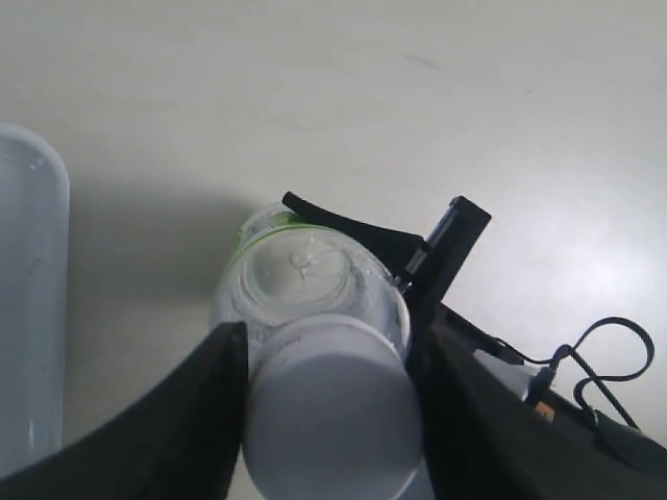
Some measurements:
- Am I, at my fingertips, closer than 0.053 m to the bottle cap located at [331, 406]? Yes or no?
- Yes.
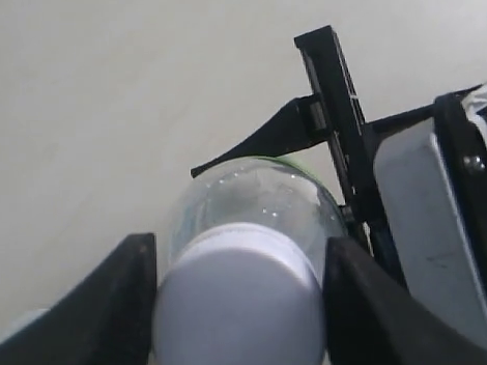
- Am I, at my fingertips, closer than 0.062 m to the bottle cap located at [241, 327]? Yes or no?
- Yes.
